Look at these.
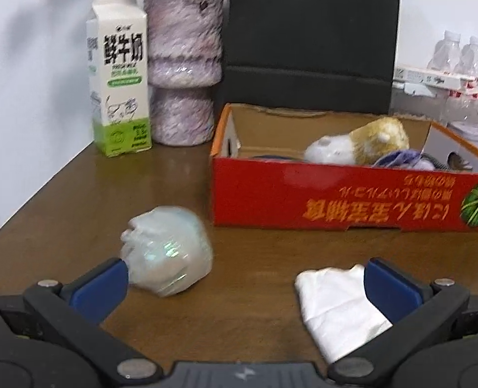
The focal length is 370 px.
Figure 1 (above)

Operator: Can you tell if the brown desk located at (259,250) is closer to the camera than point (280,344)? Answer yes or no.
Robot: No.
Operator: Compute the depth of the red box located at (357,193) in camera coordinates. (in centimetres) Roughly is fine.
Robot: Approximately 33 centimeters.
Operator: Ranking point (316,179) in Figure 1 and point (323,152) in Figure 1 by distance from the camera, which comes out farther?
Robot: Point (323,152) in Figure 1.
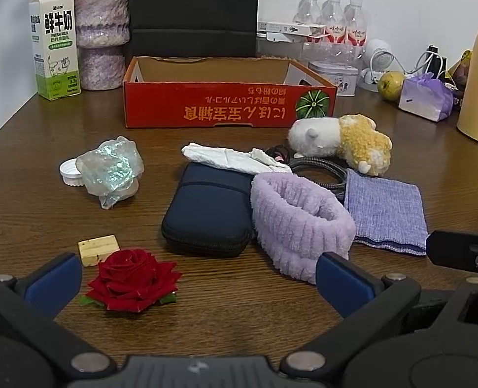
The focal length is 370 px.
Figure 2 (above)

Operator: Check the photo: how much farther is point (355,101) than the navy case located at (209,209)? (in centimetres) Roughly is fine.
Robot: Approximately 44 centimeters.
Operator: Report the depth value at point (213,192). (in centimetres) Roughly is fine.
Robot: Approximately 32 centimeters.
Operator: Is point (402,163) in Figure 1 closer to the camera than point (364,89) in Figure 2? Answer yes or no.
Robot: Yes.
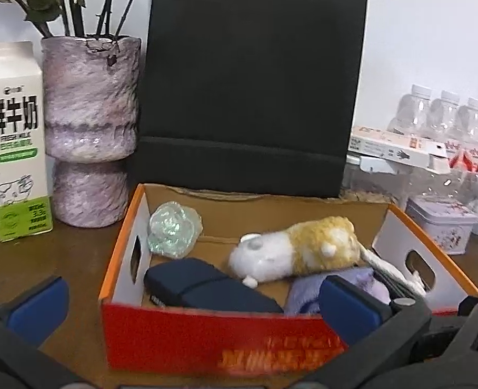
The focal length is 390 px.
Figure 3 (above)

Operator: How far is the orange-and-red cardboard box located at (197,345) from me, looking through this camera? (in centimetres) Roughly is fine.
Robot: Approximately 26 centimeters.
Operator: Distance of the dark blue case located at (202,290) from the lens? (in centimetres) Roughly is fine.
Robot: Approximately 33 centimeters.
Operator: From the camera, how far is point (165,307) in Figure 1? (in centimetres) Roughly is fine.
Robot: Approximately 25 centimeters.
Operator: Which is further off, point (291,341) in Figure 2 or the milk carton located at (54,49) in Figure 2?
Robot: The milk carton located at (54,49) in Figure 2.
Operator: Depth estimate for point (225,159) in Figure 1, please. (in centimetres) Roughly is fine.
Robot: Approximately 32 centimeters.
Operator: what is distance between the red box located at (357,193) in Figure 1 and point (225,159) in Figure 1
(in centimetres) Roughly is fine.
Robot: Approximately 12 centimeters.
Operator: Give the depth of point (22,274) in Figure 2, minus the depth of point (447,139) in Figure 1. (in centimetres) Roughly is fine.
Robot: -22 centimeters.
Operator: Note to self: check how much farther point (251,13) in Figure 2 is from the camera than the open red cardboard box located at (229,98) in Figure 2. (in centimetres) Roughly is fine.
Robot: Approximately 15 centimeters.
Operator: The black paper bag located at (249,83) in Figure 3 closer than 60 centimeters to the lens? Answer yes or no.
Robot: Yes.
